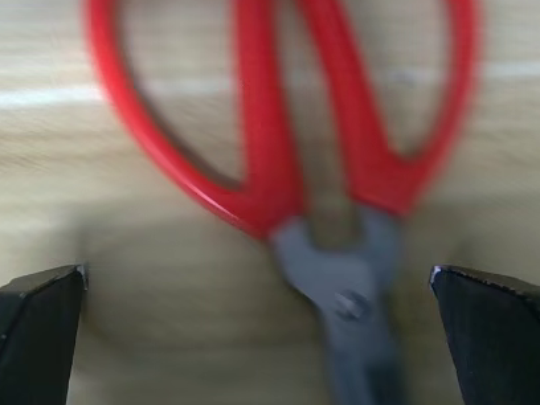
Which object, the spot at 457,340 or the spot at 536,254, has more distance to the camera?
The spot at 536,254
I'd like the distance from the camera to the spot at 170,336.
Approx. 10.2 cm
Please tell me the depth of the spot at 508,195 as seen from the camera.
Approx. 12.1 cm
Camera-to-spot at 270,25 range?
Approx. 11.8 cm
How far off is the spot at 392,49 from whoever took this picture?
Approx. 12.5 cm
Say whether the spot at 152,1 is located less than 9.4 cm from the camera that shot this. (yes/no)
No
